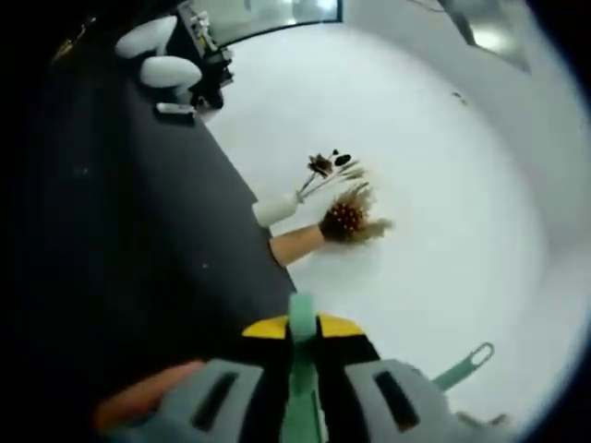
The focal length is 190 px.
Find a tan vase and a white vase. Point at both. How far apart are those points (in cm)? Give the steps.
Tan vase: pixel (290, 246), depth ~ 50.0 cm
White vase: pixel (271, 209), depth ~ 50.9 cm
Offset in the image plane ~ 10.9 cm
Depth offset = 50.9 - 50.0 = 0.9 cm
Distance = sqrt(offset in the image plane**2 + depth offset**2) = sqrt(10.9**2 + 0.9**2) = 10.9 cm
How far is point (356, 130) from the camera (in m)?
0.775
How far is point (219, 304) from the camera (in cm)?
14.1
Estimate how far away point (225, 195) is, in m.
0.307
